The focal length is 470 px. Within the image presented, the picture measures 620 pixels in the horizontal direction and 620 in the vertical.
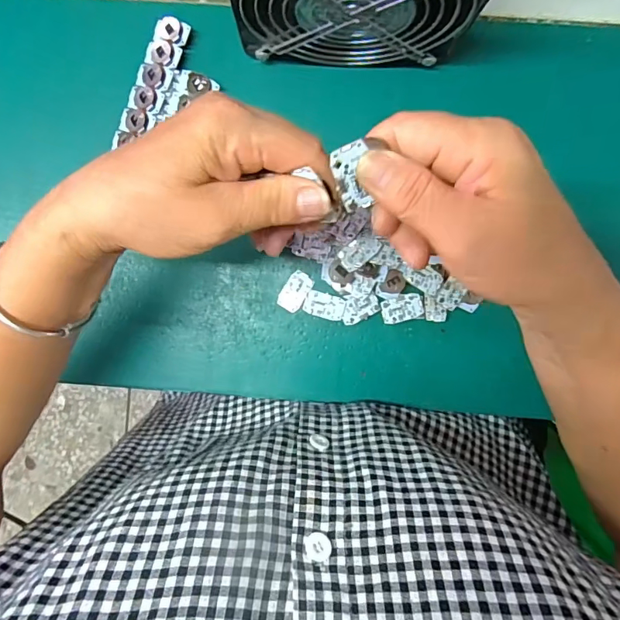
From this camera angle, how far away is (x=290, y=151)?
0.20m

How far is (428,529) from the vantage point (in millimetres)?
228

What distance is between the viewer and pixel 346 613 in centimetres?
20.7

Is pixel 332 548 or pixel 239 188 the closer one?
pixel 239 188

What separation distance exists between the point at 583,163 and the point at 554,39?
95 mm

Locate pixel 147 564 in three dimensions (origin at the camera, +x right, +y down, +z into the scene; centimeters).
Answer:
(-7.1, 11.1, 20.6)

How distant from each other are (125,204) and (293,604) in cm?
18.5

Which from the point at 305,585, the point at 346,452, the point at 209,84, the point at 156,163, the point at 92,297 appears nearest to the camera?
the point at 156,163

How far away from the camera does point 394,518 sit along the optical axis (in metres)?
0.23

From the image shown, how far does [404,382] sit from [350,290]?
0.08 meters

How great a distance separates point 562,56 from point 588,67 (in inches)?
0.86

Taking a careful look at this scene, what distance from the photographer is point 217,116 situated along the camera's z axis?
0.609 ft

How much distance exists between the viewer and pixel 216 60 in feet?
1.16

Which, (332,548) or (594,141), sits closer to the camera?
(332,548)

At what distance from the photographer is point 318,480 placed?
25.7 cm

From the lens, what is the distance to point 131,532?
0.713 ft

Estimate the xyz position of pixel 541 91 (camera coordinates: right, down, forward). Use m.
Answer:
(0.175, -0.166, 0.355)

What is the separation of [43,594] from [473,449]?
27.9cm

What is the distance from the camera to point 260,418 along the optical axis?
0.35 meters

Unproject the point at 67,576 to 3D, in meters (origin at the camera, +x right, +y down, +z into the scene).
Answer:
(-0.104, 0.113, 0.201)

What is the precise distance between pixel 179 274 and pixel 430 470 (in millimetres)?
226

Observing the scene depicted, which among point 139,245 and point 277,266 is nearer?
point 139,245

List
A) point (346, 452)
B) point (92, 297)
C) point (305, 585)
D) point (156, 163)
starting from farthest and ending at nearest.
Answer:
1. point (346, 452)
2. point (92, 297)
3. point (305, 585)
4. point (156, 163)
